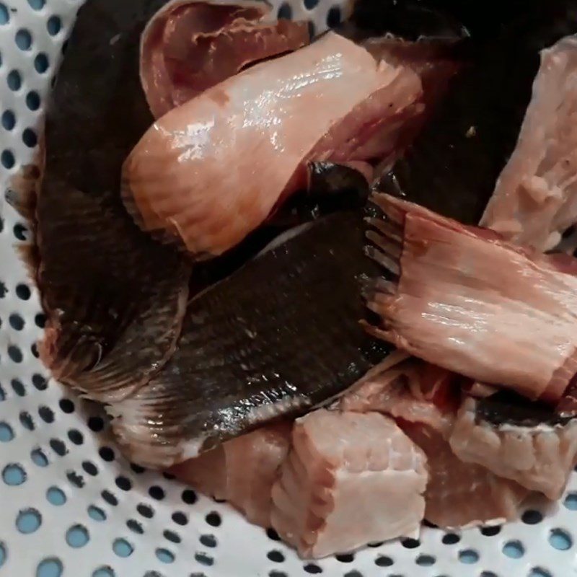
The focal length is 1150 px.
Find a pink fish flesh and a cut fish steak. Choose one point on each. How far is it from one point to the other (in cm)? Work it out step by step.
Pink fish flesh: at (348, 484), depth ≈ 37.5 cm
Cut fish steak: at (254, 141), depth ≈ 39.0 cm
Gap in the image plane ≈ 11.8 cm
Depth gap = 39.0 - 37.5 = 1.5 cm
Distance = sqrt(gap in the image plane^2 + depth gap^2) = sqrt(11.8^2 + 1.5^2) = 11.9 cm
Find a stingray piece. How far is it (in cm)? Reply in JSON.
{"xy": [259, 347], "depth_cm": 39.6}
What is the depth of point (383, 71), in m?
0.410
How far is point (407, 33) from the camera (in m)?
0.429
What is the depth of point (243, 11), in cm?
42.3
